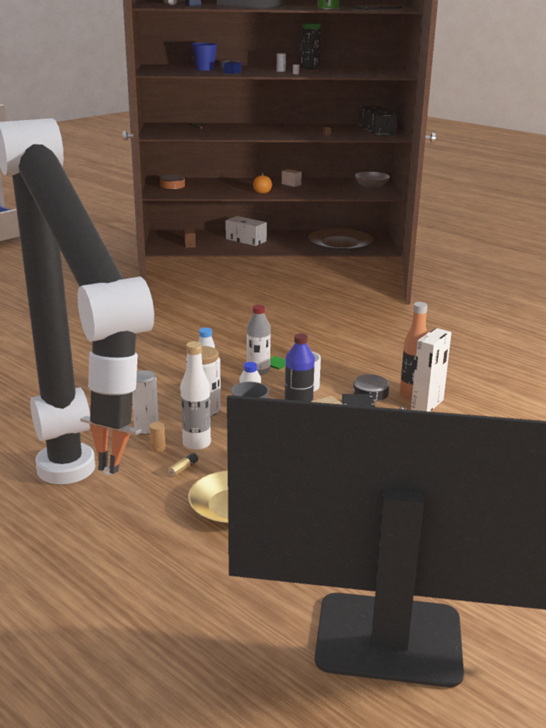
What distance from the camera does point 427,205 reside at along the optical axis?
3556 millimetres

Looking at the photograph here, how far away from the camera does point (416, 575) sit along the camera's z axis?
125.9cm

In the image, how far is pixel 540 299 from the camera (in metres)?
2.616

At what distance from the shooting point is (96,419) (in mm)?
1370

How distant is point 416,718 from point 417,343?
905 mm

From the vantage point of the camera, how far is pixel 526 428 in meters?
1.129

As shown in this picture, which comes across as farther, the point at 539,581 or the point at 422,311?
the point at 422,311

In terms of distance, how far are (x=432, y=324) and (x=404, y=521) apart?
131.5 cm

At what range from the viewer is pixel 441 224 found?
3.313 m

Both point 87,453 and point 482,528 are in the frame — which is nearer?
point 482,528

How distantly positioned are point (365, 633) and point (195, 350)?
673mm

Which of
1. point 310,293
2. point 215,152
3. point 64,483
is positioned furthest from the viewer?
point 215,152

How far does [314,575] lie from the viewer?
1.286m

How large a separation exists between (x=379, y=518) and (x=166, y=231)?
2.134m

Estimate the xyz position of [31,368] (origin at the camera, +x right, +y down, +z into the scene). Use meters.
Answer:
(-0.605, 0.012, 2.144)

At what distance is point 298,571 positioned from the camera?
4.223 ft

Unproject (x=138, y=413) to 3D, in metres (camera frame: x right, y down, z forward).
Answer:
(-0.288, 0.106, 1.840)
